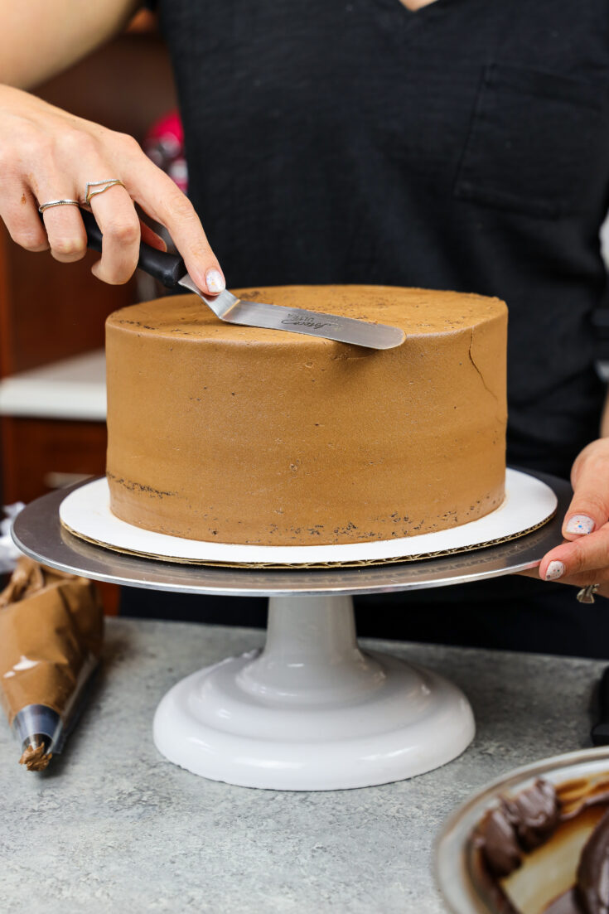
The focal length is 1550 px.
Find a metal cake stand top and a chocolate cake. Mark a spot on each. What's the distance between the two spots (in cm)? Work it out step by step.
Metal cake stand top: at (273, 582), depth ≈ 76.8 cm
Chocolate cake: at (306, 419), depth ≈ 80.5 cm
Offset in the image plane ≈ 8.3 cm
Depth offset = 80.5 - 76.8 = 3.7 cm
Total distance = √(offset in the image plane² + depth offset²) = √(8.3² + 3.7²) = 9.1 cm
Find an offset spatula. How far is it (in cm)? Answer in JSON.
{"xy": [256, 311], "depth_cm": 84.5}
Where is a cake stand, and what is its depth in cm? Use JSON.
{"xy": [301, 665], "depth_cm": 88.5}
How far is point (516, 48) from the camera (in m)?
1.08
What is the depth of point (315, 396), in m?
0.80
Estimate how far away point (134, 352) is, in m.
0.84
